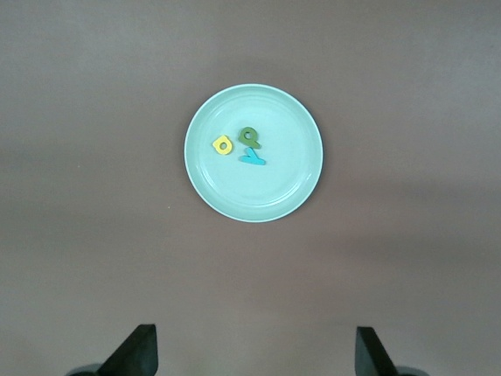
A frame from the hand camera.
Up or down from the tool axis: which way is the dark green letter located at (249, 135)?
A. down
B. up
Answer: B
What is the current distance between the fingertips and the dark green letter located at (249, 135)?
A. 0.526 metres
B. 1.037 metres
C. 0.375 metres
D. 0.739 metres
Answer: C
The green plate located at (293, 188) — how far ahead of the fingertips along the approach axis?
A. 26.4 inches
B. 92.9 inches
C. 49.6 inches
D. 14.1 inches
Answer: D
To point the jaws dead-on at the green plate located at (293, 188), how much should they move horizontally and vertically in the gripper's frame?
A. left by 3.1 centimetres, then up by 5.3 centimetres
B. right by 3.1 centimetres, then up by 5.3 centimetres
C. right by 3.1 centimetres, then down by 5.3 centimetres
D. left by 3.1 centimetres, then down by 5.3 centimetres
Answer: B
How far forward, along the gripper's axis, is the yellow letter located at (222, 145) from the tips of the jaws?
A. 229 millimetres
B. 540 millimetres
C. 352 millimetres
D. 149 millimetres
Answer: C
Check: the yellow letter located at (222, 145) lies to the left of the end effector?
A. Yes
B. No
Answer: A
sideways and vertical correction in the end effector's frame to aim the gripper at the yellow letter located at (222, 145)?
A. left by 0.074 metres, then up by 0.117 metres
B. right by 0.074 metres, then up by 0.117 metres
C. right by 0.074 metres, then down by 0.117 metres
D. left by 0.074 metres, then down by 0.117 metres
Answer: A
